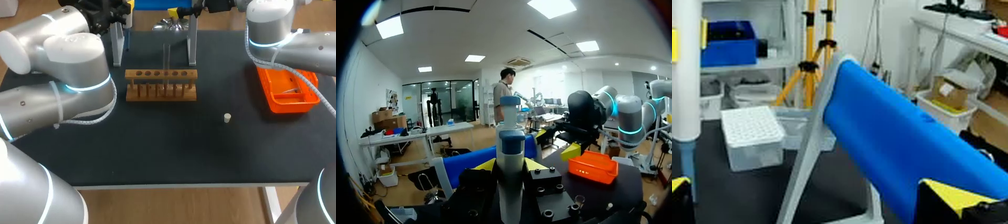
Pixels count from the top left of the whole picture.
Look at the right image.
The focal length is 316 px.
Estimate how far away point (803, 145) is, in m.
0.341
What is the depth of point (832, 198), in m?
0.491
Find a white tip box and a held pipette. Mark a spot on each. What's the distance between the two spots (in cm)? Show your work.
White tip box: at (753, 138), depth ≈ 55.0 cm
Held pipette: at (678, 60), depth ≈ 19.1 cm
Gap across the image ≈ 12.5 cm
Depth gap = 55.0 - 19.1 = 35.9 cm
Straight-line distance = √(gap across the image² + depth gap²) = √(12.5² + 35.9²) = 38.0 cm
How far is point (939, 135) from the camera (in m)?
0.181
